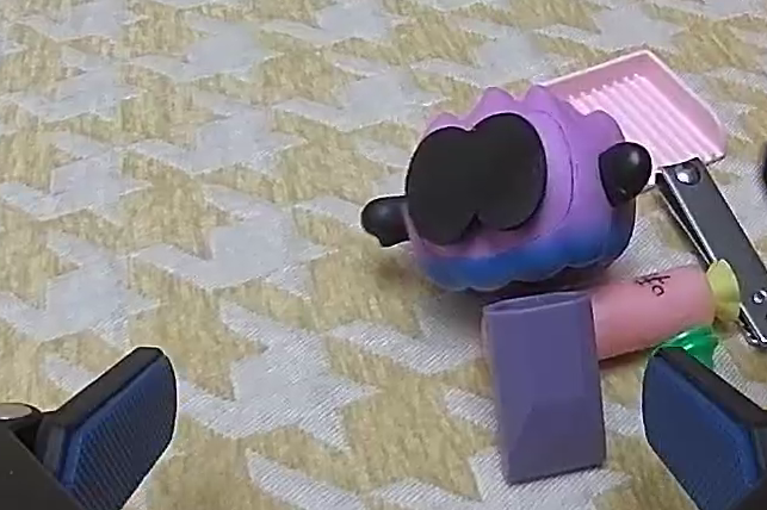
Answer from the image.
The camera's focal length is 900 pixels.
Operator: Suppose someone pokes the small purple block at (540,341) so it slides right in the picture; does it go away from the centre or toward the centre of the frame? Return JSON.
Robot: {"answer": "away from the centre"}
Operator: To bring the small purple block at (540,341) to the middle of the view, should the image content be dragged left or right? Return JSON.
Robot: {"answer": "left"}
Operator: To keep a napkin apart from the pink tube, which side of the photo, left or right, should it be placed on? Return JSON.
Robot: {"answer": "left"}
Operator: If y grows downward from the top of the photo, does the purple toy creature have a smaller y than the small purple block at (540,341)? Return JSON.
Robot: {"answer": "yes"}
